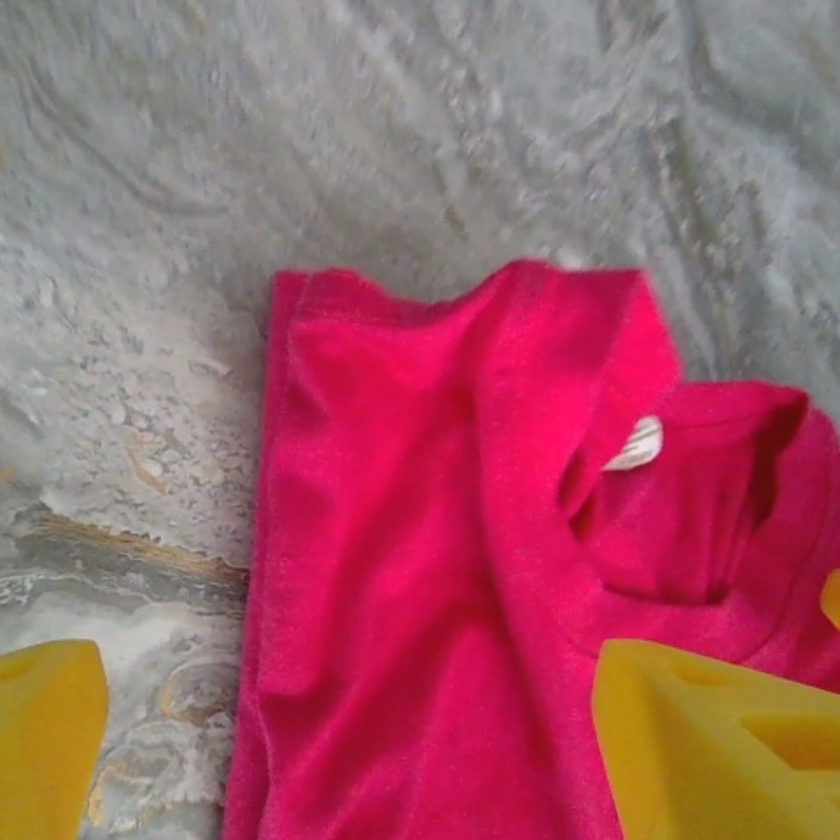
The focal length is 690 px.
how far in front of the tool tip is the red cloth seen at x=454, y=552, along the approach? 76 mm.
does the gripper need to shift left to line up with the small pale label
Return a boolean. False
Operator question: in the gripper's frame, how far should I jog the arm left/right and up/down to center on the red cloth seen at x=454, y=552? Right by 27 mm / down by 34 mm.
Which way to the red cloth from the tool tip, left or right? Right.
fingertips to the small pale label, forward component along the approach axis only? 126 mm.
